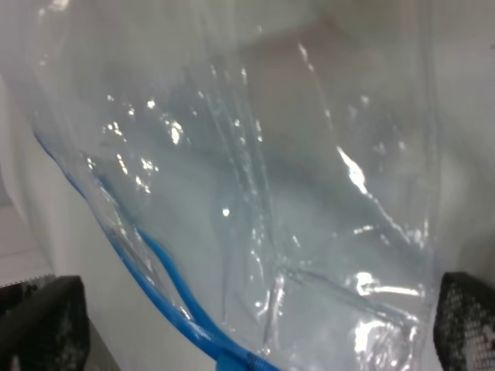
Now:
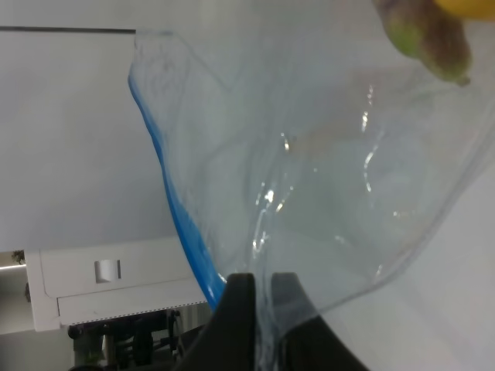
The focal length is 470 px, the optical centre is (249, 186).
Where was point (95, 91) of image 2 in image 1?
out of view
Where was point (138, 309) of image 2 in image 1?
out of view
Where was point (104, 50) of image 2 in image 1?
out of view
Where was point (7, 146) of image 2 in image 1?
out of view
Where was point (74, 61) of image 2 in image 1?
out of view
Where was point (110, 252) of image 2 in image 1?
out of view
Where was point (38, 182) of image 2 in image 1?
out of view
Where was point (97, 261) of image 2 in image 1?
out of view
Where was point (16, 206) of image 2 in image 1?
out of view
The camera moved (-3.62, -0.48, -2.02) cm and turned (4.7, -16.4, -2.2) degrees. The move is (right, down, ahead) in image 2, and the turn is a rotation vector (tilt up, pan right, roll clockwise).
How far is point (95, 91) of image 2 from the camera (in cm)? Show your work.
Same point in image 1: out of view, so can't triangulate
Estimated depth ~ 69.6 cm
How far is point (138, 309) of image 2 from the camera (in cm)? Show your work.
Same point in image 1: out of view, so can't triangulate
Estimated depth ~ 151.6 cm
